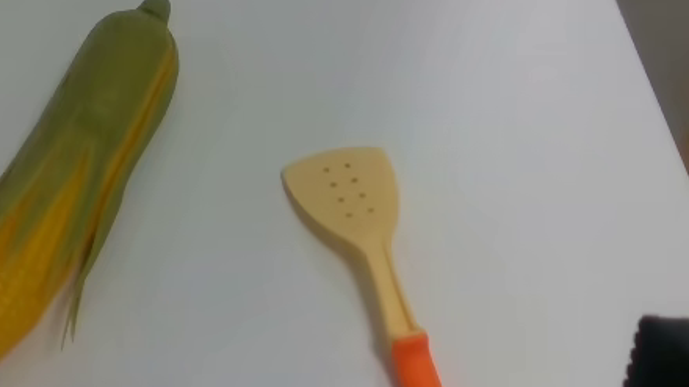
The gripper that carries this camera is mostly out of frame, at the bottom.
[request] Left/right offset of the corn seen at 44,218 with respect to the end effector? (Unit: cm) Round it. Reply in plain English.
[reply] The arm's lateral step to align the jaws with the corn seen at 44,218 is 7 centimetres to the left.
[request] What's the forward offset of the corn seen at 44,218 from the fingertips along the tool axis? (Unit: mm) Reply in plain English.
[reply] Along the tool axis, the corn seen at 44,218 sits beyond the tool tip by 249 millimetres.
